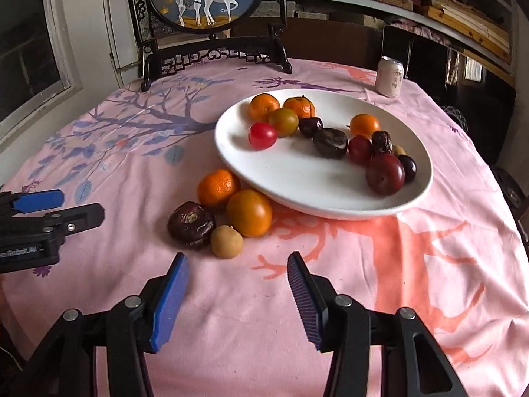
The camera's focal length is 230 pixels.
In reality, the small round tan-brown fruit at (227, 241) is 2.4 cm wide.
To fit around the orange at (247, 207), the fingers should spread 3.4 cm.
Checking the can against the plate at (311, 184), the one with less depth is the plate.
